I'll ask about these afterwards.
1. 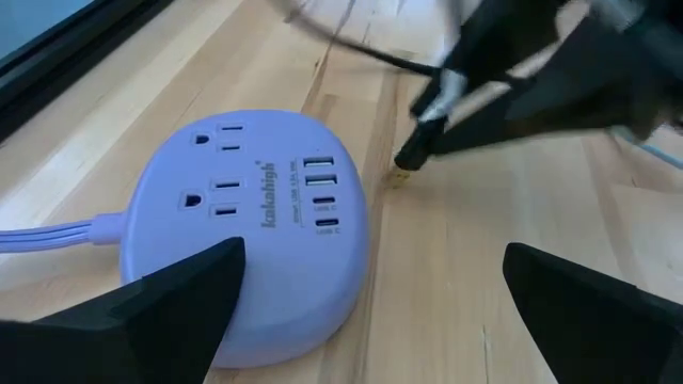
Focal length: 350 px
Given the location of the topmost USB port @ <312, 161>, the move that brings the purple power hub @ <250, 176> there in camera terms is 2.4 centimeters right, 0.7 centimeters up and 0.8 centimeters forward.
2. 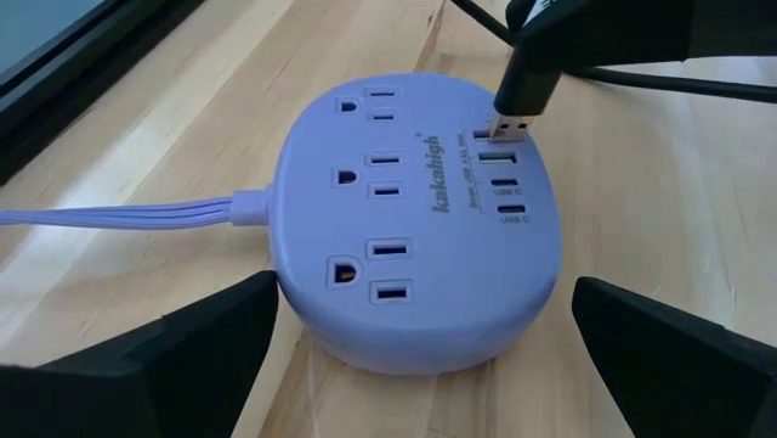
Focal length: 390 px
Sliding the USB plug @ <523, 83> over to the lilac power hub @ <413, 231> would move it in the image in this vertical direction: down.
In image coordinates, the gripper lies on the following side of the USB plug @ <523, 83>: left.
